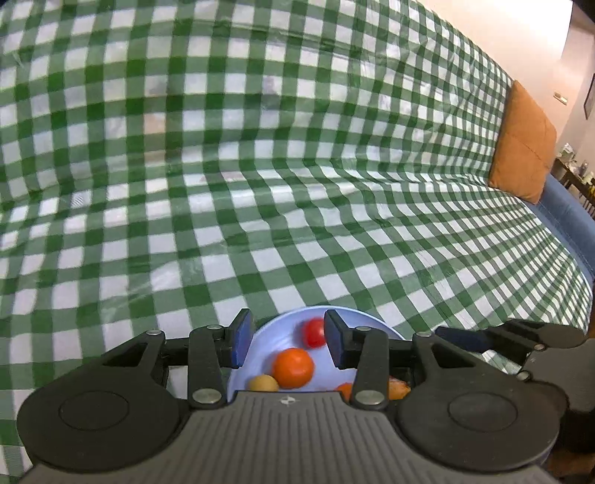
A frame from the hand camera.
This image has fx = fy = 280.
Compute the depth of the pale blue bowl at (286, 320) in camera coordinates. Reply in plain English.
Somewhere near 256 mm.
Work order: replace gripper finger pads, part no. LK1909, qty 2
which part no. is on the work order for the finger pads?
The part number is LK1909.
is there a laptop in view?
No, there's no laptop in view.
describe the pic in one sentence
A black gripper is over a pale blue dish of round red, orange and yellowish items on a green-and-white checked cloth, with an orange cushion in the background.
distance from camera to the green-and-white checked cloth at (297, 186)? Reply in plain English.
It's about 431 mm away.
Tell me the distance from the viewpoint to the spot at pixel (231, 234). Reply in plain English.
The depth is 346 mm.
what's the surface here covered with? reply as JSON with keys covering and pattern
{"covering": "cloth", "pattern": "green and white checks"}
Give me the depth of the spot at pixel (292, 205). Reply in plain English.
It's about 405 mm away.
